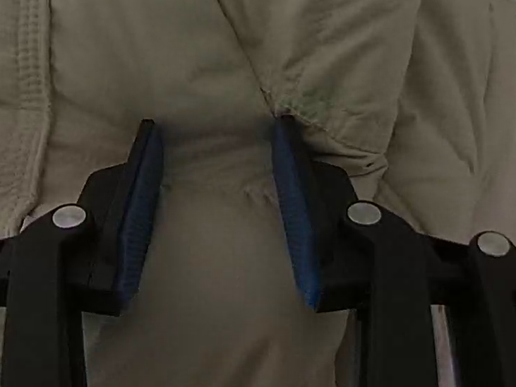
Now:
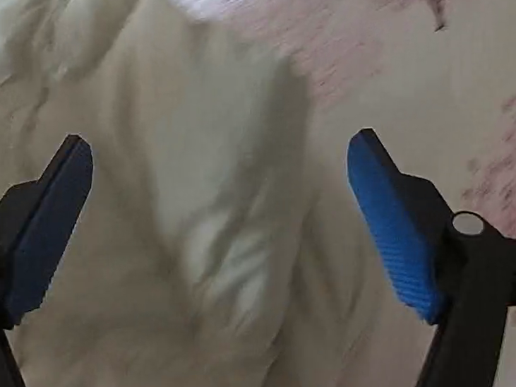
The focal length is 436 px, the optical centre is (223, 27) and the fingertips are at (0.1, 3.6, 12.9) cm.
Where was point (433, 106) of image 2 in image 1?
out of view
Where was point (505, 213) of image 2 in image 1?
out of view
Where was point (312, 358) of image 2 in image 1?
[437, 167]
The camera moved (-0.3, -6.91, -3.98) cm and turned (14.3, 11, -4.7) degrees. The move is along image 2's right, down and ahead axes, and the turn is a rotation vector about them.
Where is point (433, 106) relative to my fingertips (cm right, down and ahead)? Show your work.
Match in image 1: out of view, so can't triangulate
Estimated depth ≈ 25.3 cm
Right of the camera ≈ 13.5 cm
Down from the camera ≈ 5.0 cm
From the fingertips = (right, down, depth) - fingertips = (13.5, 5.0, 25.3) - (0.1, 3.6, 12.9) = (13.4, 1.4, 12.4) cm
Between the fingers? no
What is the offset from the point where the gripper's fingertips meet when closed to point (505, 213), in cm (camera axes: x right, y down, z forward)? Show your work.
Match in image 1: out of view, so can't triangulate
Estimated depth ≈ 18.8 cm
Right of the camera ≈ 15.7 cm
Down from the camera ≈ 10.3 cm
From the fingertips = (right, down, depth) - fingertips = (15.7, 10.3, 18.8) - (0.1, 3.6, 12.9) = (15.6, 6.7, 5.9) cm
Between the fingers? no
